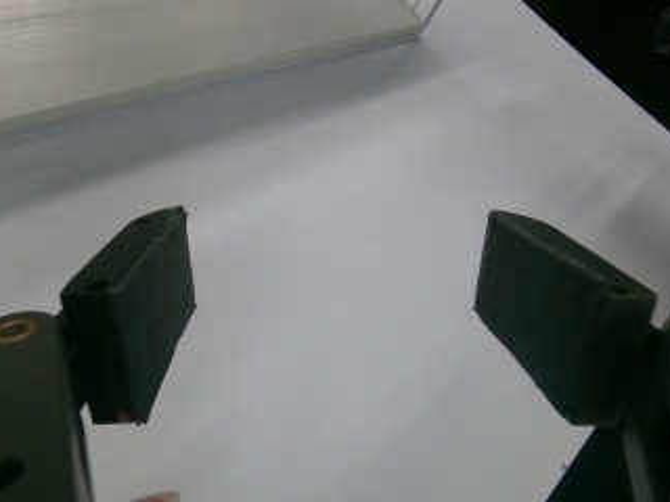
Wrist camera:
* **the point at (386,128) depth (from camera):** 336 millimetres
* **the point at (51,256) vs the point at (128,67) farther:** The point at (128,67)
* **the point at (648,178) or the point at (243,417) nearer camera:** The point at (243,417)
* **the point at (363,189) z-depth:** 297 millimetres
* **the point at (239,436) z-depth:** 194 millimetres
